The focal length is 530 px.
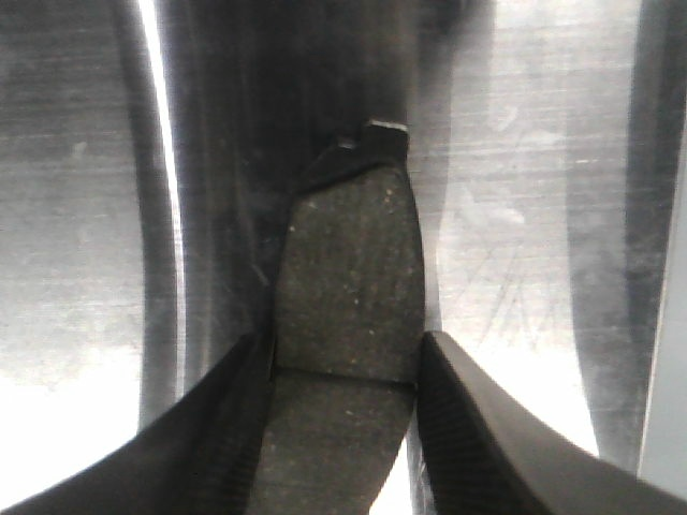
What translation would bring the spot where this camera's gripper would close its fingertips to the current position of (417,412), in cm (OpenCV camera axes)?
(1.7, 1.0, 0.2)

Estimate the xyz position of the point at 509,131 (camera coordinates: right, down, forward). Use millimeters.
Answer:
(38, -25, 121)

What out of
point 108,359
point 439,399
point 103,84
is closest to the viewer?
point 439,399

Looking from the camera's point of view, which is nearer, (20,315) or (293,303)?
(293,303)

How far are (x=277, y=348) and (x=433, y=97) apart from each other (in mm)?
66

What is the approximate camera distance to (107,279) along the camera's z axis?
13.7 cm

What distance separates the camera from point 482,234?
5.02 inches

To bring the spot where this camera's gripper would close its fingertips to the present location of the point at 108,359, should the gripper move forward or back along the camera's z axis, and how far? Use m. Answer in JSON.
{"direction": "forward", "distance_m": 0.023}

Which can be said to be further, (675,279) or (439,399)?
(675,279)

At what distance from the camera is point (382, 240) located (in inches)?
4.30

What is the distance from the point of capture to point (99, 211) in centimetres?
13.2

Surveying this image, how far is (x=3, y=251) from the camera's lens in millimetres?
136

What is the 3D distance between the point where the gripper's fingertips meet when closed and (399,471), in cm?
4.2

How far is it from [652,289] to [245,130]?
105 mm

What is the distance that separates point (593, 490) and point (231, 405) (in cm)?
5.3

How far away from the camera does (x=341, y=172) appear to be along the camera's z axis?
0.360ft

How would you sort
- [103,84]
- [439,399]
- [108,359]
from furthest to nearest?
[108,359] > [103,84] > [439,399]

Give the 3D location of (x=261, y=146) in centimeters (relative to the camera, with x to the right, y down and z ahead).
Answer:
(-1.9, -2.2, 12.3)

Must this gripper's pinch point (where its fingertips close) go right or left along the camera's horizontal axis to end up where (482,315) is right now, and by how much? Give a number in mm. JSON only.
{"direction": "right", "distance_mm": 35}

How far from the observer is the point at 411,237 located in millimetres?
110

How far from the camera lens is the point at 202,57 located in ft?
0.39

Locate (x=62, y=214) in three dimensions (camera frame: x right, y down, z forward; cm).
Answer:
(-7.0, -0.6, 13.3)

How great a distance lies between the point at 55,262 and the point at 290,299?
6.7cm

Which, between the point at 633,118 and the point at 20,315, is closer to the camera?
the point at 633,118

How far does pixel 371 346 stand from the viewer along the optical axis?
0.12 metres

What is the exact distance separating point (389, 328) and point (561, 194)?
0.05m

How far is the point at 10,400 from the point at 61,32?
0.328 feet
